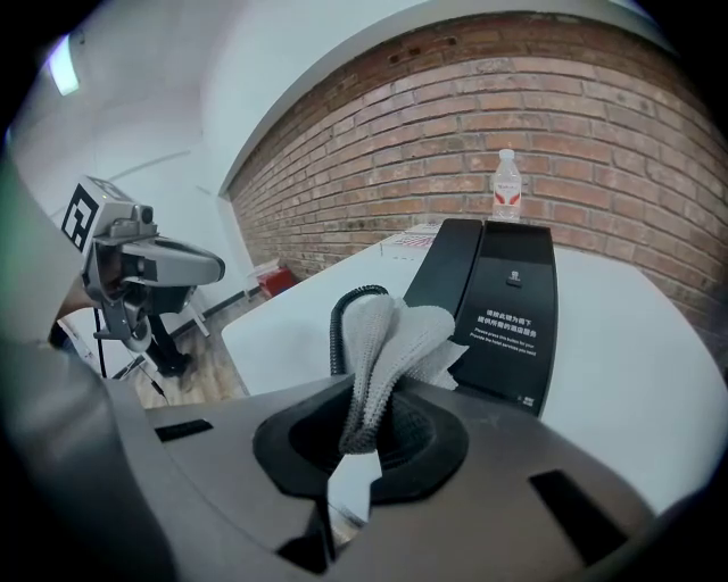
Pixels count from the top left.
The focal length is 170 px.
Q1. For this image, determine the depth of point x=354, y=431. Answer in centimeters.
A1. 7.4 centimeters from the camera.

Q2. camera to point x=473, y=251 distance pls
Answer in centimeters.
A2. Around 14.6 centimeters.

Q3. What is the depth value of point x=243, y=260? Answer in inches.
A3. 83.3 inches from the camera.

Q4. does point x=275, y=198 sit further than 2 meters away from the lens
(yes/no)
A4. No

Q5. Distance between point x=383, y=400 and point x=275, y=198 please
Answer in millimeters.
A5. I'd say 1350 millimeters.

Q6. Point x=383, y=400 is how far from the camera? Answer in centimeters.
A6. 7.3 centimeters from the camera.

